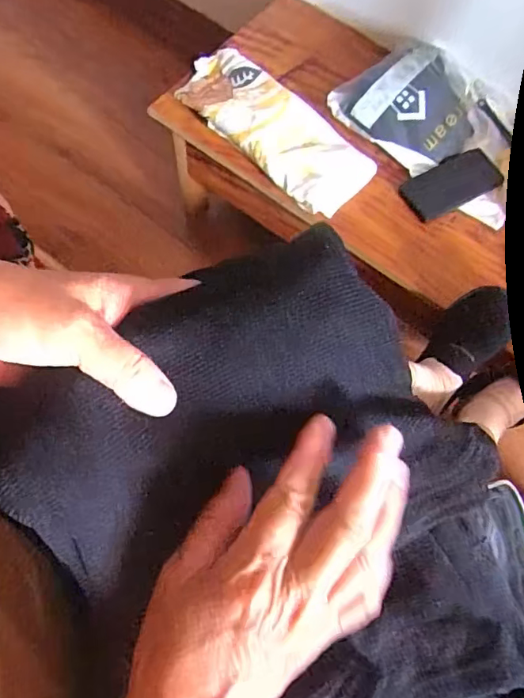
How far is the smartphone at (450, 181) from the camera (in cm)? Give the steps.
Edge pixels: (408, 207), (492, 162)
Physical size across the view ≈ 16.4 cm
Size in pixels = √((492 - 408)² + (207 - 162)²) = 95 px
Focal length ≈ 510 px
Depth = focal length · physical size / size in pixels = 510 · 16.4 / 95 = 88.0 cm
